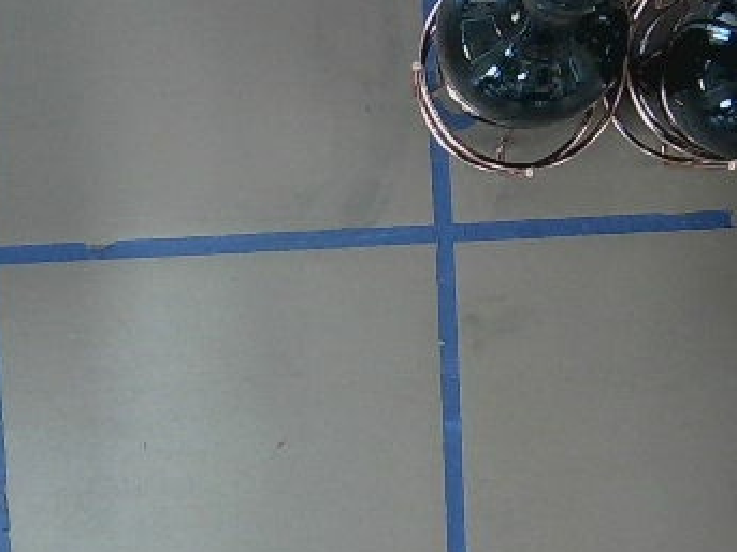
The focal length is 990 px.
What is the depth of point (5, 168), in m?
0.524
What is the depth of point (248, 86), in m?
0.524
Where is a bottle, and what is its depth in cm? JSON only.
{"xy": [536, 16], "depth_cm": 30.5}
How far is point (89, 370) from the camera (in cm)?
53.0
